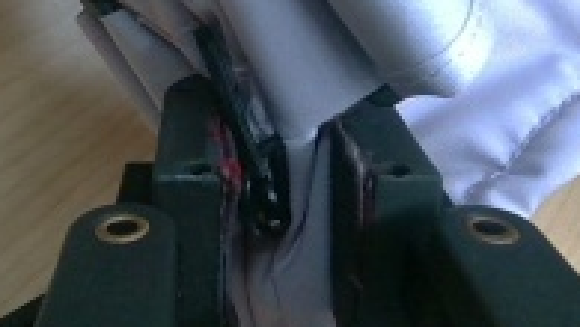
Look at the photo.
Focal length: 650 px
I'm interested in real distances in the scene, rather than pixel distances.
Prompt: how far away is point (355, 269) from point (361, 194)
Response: 1.0 centimeters

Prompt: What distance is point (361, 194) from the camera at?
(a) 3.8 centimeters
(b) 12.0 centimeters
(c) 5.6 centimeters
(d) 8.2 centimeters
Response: (d)

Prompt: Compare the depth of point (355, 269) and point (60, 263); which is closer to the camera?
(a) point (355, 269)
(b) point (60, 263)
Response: (b)

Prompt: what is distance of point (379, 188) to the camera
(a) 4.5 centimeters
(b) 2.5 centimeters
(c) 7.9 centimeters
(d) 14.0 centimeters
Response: (c)

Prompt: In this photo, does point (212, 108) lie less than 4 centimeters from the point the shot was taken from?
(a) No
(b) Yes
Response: (a)

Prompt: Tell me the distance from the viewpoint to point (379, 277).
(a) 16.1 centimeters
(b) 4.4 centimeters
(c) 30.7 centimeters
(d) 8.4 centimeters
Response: (d)

